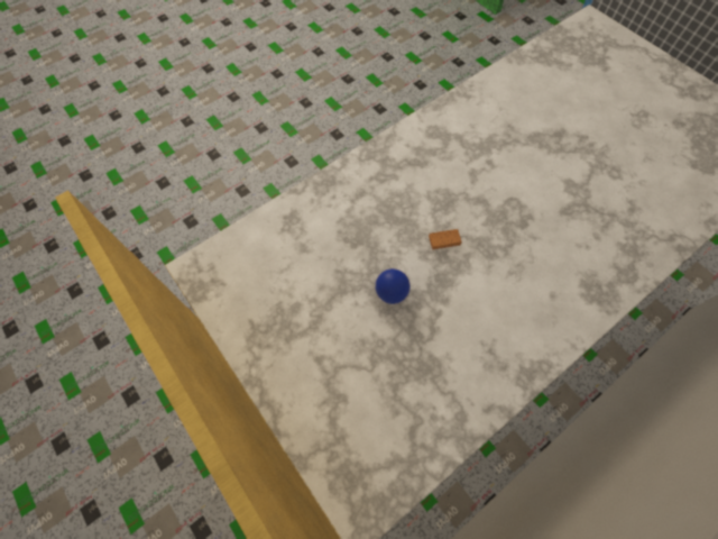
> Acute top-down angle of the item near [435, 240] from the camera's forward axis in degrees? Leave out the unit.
83
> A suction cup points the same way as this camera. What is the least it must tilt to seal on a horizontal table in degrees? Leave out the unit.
26
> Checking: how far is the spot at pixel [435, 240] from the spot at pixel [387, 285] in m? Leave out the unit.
0.164
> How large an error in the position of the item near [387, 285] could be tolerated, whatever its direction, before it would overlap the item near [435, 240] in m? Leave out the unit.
0.094
